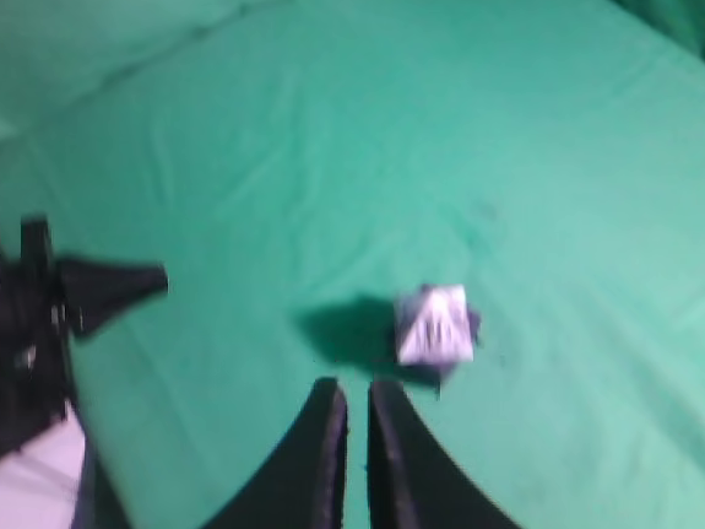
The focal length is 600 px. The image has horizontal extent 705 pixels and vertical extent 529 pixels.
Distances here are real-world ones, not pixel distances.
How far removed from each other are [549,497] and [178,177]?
50.2 centimetres

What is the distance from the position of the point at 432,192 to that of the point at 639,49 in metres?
0.318

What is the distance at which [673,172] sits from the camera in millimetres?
624

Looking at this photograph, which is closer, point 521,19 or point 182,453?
point 182,453

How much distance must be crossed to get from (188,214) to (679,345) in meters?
0.504

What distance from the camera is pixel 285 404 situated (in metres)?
0.546

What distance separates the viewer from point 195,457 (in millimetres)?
532

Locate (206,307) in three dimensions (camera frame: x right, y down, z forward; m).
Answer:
(-0.146, 0.043, 0.604)

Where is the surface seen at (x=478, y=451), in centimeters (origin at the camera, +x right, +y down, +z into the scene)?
(10.6, 15.6, 51.1)

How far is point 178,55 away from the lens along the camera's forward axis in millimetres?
797

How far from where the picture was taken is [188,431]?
0.545 meters

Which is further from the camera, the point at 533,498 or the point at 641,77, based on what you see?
the point at 641,77

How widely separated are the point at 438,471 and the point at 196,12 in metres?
0.826

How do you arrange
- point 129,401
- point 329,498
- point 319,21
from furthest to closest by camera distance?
point 319,21 → point 129,401 → point 329,498

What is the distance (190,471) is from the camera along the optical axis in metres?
0.527

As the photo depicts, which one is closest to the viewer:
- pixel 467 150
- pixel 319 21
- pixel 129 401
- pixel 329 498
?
pixel 329 498

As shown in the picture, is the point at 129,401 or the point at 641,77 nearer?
the point at 129,401

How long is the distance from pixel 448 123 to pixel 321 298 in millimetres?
258

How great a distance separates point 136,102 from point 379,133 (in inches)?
12.50

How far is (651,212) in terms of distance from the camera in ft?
1.979

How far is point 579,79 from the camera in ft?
2.287

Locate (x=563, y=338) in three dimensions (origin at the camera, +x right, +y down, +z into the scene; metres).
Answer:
(0.192, 0.067, 0.551)

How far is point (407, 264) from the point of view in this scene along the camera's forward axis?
603 millimetres
